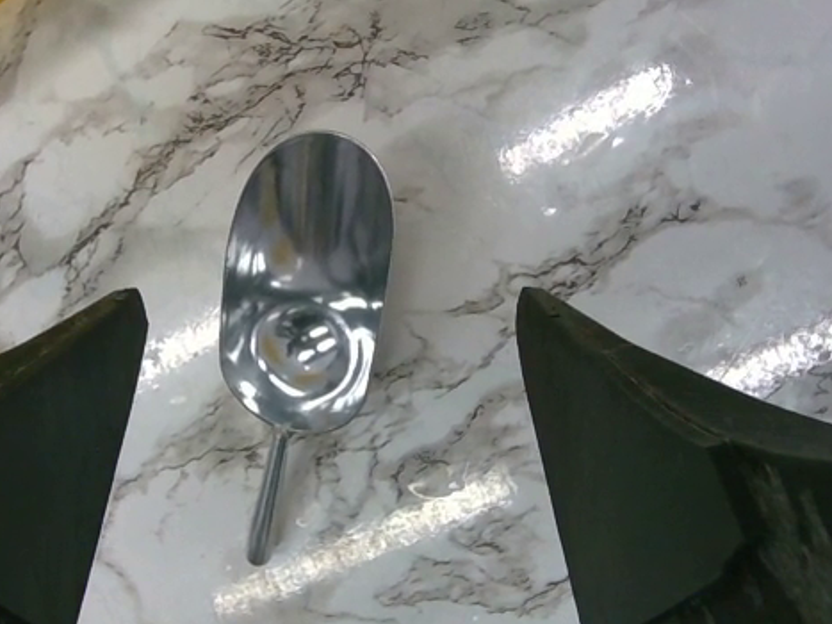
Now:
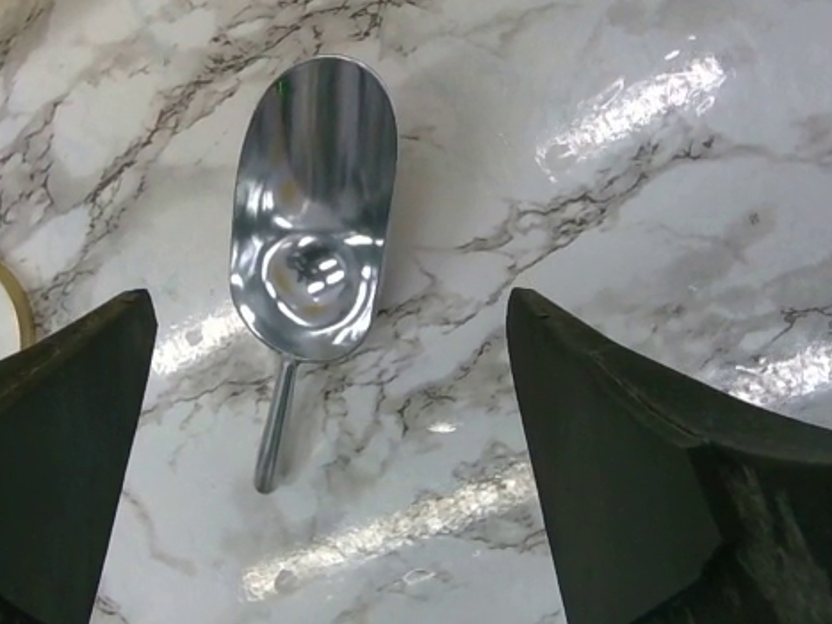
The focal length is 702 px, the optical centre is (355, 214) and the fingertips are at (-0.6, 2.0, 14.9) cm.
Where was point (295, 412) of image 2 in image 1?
[287, 479]
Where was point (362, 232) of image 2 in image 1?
[356, 294]
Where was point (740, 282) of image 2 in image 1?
[730, 344]
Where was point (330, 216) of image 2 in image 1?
[323, 277]
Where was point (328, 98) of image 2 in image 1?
[322, 173]
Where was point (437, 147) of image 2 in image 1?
[425, 209]
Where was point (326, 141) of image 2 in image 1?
[320, 210]
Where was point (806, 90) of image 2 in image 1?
[788, 153]
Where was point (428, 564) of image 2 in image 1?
out of view
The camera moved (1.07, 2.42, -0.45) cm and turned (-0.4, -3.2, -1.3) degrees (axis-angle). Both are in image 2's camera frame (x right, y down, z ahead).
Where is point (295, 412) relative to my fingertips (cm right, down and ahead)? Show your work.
Same point in image 1: (287, 479)
Lens distortion: small
With the camera's turn undone = (287, 479) rotated by (0.4, 3.2, 1.3) degrees = (321, 471)
Disparity in y = 471 - 412 = 59 px
Pixels from centre = 471 - 214 = 257 px
Depth = (focal length * move down - pixels from centre * move ahead) / disparity = (702 * 2.42 - 257 * (-0.45)) / 59 = (1698.84 - (-115.65)) / 59 = 1814.49 / 59 = 30.8 cm
Right of the camera = (x - centre x) * depth / focal length = (295 - 355) * 30.8 / 702 = -2.6 cm
Down from the camera = (y - centre y) * depth / focal length = (412 - 214) * 30.8 / 702 = 8.7 cm
From the fingertips = (right, down, depth) - fingertips = (-2.6, 8.7, 30.8) - (-0.6, 2.0, 14.9) = (-2.0, 6.7, 15.9) cm
Between the fingers? no
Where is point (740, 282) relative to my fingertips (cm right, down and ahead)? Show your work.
Same point in image 1: (730, 344)
Lens distortion: small
With the camera's turn undone = (730, 344) rotated by (0.4, 3.2, 1.3) degrees = (778, 352)
Disparity in y = 352 - 282 = 70 px
Pixels from centre = 352 - 214 = 138 px
Depth = (focal length * move down - pixels from centre * move ahead) / disparity = (702 * 2.42 - 138 * (-0.45)) / 70 = (1698.84 - (-62.1)) / 70 = 1760.94 / 70 = 25.2 cm
Right of the camera ~ 14.0 cm
Down from the camera ~ 2.5 cm
From the fingertips = (right, down, depth) - fingertips = (14.0, 2.5, 25.2) - (-0.6, 2.0, 14.9) = (14.6, 0.5, 10.3) cm
Between the fingers? no
